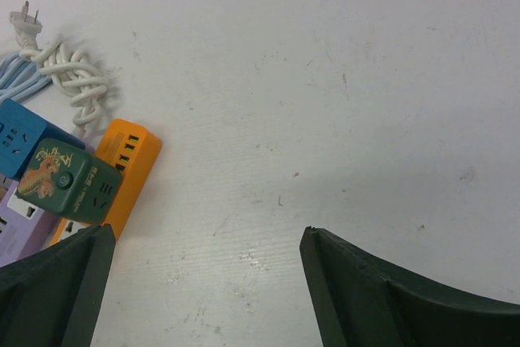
Q: State the lateral offset of the orange socket strip located at 129,147 with respect to the gripper tips.
A. 3 inches right
B. 3 inches left
A: B. 3 inches left
Q: For the dark green cube plug located at 69,183, what's the left/right correction for the gripper?
A. 4 inches right
B. 4 inches left
A: B. 4 inches left
Q: Advance the TCP 9 inches along its approach direction: would it remain short of the dark green cube plug located at 69,183?
A. Yes
B. No
A: B. No
Q: Tell me how far into the scene the orange socket strip located at 129,147 sits, measured from the camera.
A. 19 inches
B. 13 inches
A: B. 13 inches
